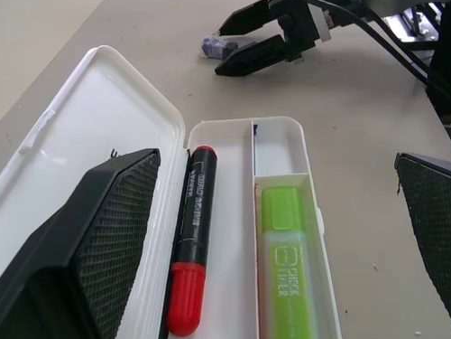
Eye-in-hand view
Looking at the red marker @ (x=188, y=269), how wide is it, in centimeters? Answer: 1.7 cm
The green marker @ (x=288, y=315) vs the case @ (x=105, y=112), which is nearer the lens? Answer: the green marker
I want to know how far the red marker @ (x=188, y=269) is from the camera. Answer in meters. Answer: 0.186 m
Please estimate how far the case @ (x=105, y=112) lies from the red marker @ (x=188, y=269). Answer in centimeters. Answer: 10.7 cm
